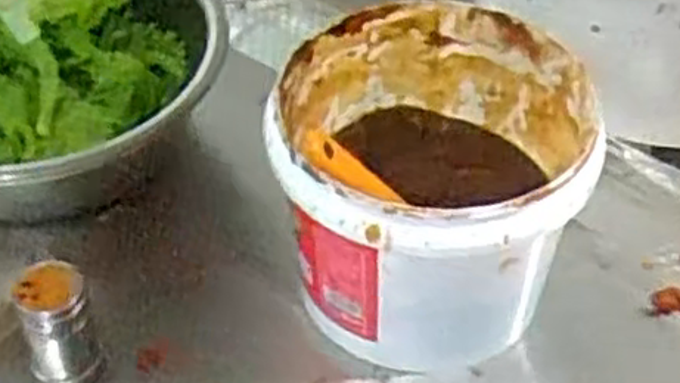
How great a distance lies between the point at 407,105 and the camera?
2.293 feet

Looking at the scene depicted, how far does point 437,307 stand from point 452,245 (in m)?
0.059

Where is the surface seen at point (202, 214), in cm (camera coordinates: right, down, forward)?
(-9.6, 1.6, 72.2)

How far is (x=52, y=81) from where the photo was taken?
2.270 feet

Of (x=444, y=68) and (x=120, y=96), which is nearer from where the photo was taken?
(x=444, y=68)

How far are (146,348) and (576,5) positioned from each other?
1.154 feet

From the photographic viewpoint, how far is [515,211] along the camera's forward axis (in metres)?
0.525

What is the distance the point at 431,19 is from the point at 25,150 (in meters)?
0.286

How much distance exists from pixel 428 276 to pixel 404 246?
0.092 ft

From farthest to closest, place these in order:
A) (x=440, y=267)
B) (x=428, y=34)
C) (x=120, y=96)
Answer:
(x=120, y=96), (x=428, y=34), (x=440, y=267)

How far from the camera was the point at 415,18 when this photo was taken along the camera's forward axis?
0.648 m

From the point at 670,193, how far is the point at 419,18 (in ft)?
0.806

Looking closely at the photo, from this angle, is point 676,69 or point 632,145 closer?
point 676,69

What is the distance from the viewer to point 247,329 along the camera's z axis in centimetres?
66.9

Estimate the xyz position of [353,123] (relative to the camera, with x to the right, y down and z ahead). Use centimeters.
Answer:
(0.9, -4.5, 67.7)

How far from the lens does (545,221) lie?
535 millimetres

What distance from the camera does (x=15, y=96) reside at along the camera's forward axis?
69.5 centimetres

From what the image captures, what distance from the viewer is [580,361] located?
0.671 meters

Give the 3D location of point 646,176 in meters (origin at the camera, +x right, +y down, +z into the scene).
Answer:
(0.228, -0.012, 0.760)

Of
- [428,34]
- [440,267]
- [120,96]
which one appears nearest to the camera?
[440,267]

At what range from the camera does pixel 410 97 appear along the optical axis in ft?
2.278

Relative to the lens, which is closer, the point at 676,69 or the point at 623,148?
the point at 676,69

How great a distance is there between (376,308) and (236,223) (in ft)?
0.578
